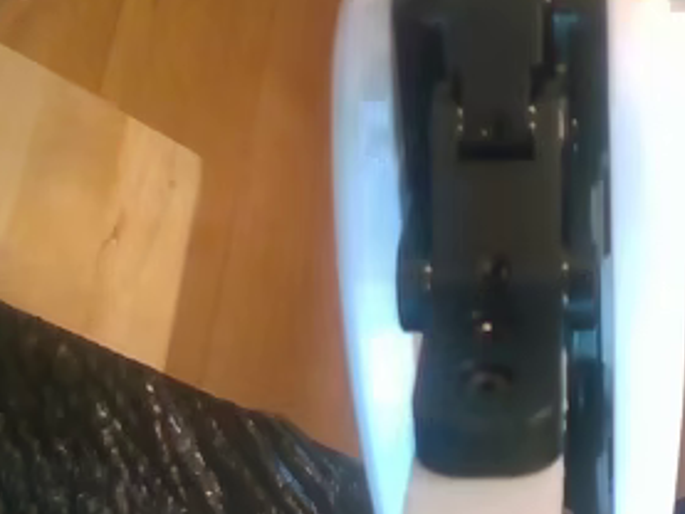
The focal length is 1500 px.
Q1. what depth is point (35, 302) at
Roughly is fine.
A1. Looks like 28 inches.

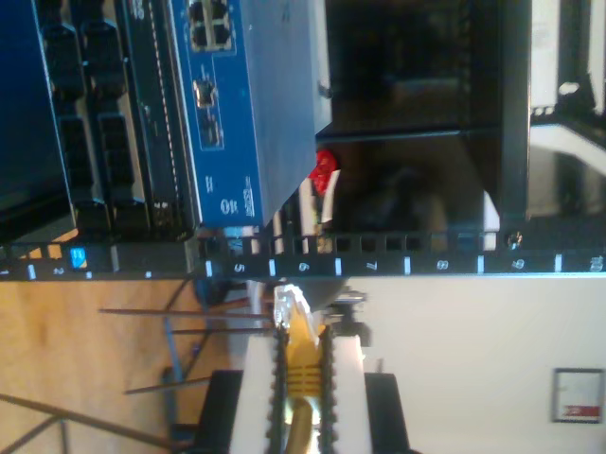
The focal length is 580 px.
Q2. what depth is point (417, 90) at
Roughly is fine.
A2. Looks like 41 inches.

